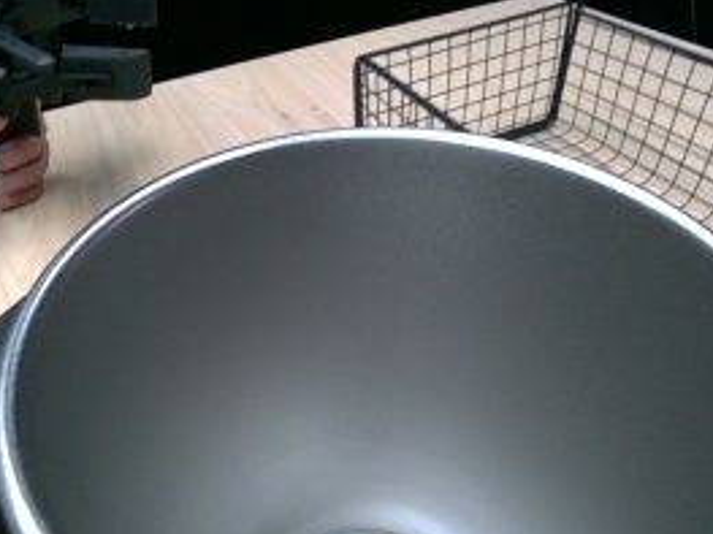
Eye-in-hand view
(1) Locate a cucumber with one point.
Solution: I can't see the cucumber here.
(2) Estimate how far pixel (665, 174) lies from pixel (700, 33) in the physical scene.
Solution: 143.4 cm
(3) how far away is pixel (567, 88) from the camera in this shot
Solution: 45.1 cm
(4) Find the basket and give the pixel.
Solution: (670, 126)
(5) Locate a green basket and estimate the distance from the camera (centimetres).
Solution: There isn't a green basket in this view.
